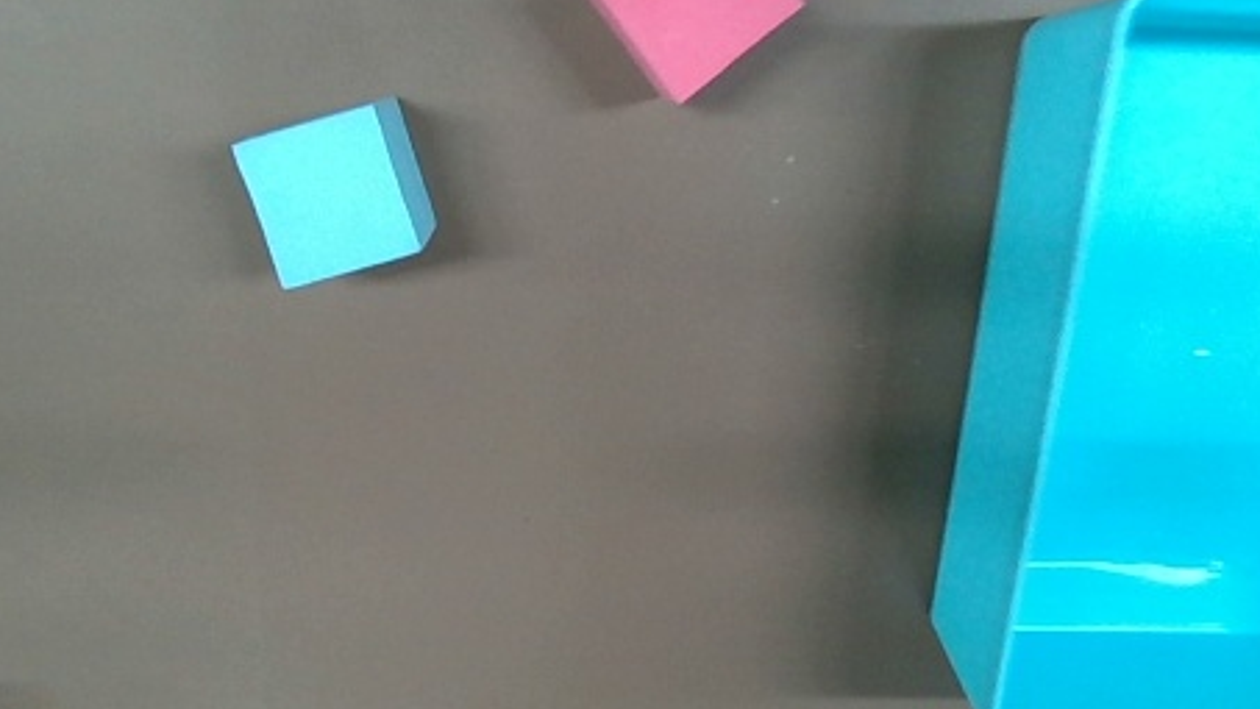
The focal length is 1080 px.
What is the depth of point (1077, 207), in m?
0.400
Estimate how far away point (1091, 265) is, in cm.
49.9
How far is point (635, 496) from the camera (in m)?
0.533
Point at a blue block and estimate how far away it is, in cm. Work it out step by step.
Pixel: (337, 187)
Endpoints: (315, 122), (359, 268)
Span in the image = sqrt((359 - 315)^2 + (268 - 122)^2) = 152 px
Actual span: about 5.8 cm
Distance from the camera = focal length * actual span / span in the image = 1080 * 5.8 / 152 = 41.2 cm
